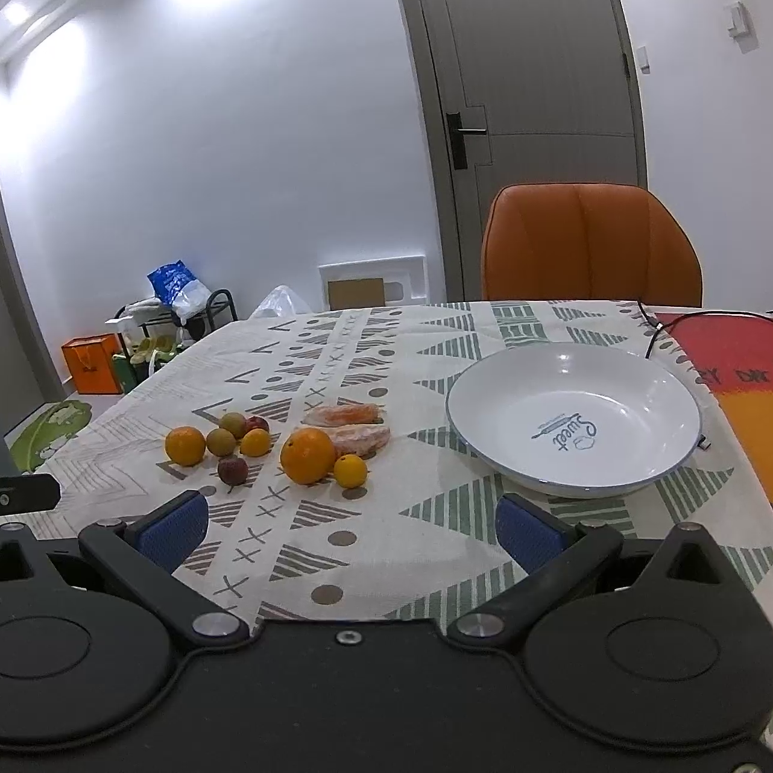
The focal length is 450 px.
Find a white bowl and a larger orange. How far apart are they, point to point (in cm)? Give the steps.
White bowl: at (576, 420), depth ≈ 33.9 cm
Larger orange: at (307, 456), depth ≈ 32.8 cm
Difference in the image plane ≈ 21.9 cm
Depth difference = 33.9 − 32.8 = 1.1 cm
Total distance = √(difference in the image plane² + depth difference²) = √(21.9² + 1.1²) = 21.9 cm
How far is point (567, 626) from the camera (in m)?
0.05
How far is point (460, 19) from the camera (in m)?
1.25
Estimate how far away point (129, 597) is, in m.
0.06
